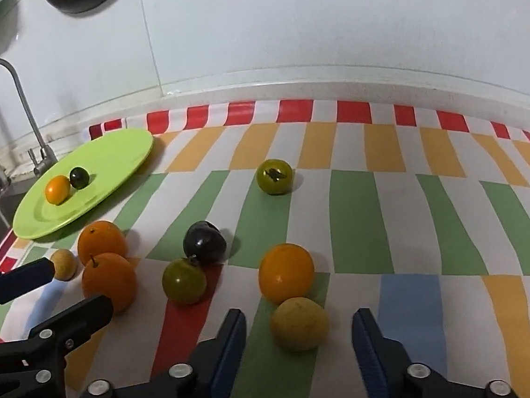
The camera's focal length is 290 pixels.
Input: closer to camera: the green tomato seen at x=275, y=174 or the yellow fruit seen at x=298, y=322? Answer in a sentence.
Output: Of the green tomato seen at x=275, y=174 and the yellow fruit seen at x=298, y=322, the one in front from the camera's view is the yellow fruit.
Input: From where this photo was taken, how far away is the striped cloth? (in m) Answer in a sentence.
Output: Relative to the camera, the striped cloth sits at a depth of 0.198 m.
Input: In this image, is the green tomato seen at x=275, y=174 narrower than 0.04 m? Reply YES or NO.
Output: YES
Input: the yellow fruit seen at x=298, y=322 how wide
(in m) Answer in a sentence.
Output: From the image, the width of the yellow fruit seen at x=298, y=322 is estimated at 0.029 m.
